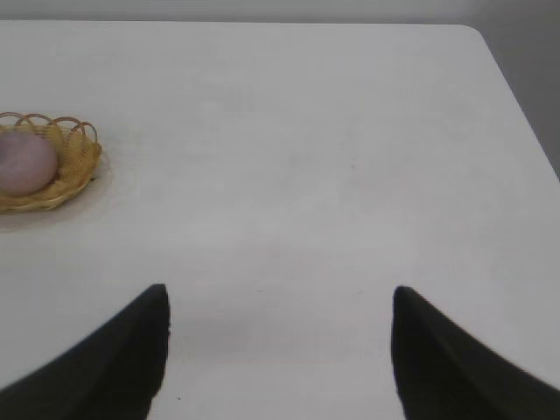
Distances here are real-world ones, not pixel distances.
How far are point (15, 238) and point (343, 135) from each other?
12.87 inches

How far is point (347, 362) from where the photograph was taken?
0.322 m

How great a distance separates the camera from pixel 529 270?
37.5 cm

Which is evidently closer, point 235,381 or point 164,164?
point 235,381

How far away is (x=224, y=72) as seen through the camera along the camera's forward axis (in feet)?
1.819

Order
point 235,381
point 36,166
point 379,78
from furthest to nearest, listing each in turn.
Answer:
point 379,78
point 36,166
point 235,381

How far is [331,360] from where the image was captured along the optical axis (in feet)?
1.059

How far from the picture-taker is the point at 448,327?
0.321ft

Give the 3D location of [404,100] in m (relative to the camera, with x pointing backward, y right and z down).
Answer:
(-0.525, 0.142, -0.117)

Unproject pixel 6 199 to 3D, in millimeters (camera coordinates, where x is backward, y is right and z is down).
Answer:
(-390, -238, -1)

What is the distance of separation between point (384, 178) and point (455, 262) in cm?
10.7

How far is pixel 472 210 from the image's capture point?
418 millimetres

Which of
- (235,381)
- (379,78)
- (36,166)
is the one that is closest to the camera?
(235,381)

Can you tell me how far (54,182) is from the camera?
0.416m

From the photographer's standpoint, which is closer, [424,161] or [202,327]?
[202,327]

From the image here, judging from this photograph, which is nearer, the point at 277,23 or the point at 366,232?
the point at 366,232

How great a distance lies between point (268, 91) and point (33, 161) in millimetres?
260

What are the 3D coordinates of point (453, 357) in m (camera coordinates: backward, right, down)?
(-0.086, 0.032, 0.030)

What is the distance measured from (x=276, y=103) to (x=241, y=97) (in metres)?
0.042

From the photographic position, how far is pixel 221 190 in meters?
0.429

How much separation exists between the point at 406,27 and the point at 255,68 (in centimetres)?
23.1

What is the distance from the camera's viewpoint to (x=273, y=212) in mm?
413

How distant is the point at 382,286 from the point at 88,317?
0.229 m
